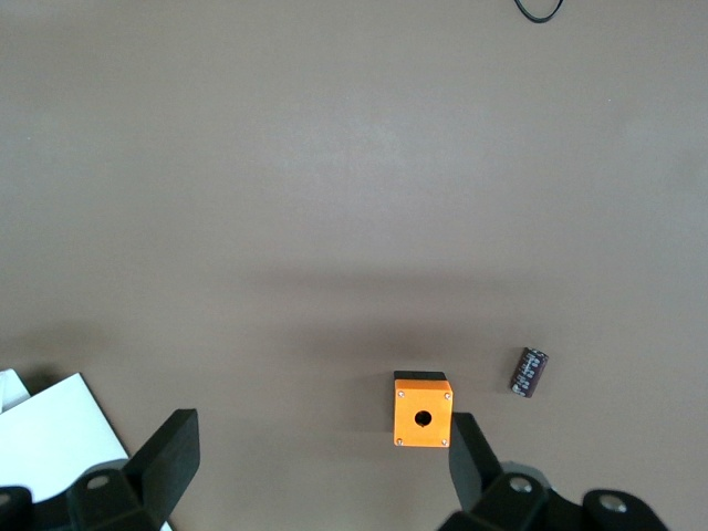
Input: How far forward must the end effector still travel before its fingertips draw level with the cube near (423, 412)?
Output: 387 millimetres
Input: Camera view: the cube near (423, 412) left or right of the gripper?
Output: right
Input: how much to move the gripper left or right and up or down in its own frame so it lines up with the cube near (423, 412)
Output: 103 millimetres right, 179 millimetres down
